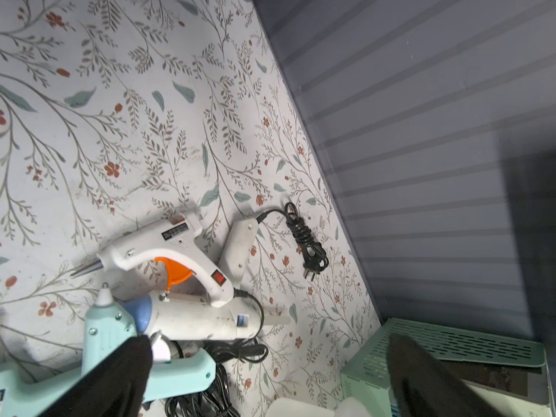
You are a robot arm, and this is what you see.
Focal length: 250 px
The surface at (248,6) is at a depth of 0.426 metres.
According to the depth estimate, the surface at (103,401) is 0.069 metres from the camera.
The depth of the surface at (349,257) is 0.569 metres.
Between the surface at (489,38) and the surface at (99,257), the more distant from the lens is the surface at (489,38).
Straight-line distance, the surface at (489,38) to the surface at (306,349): 0.496 metres.
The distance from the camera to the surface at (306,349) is 0.432 metres.
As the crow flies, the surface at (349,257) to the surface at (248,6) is 0.496 metres.
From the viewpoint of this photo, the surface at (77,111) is 0.233 metres away.
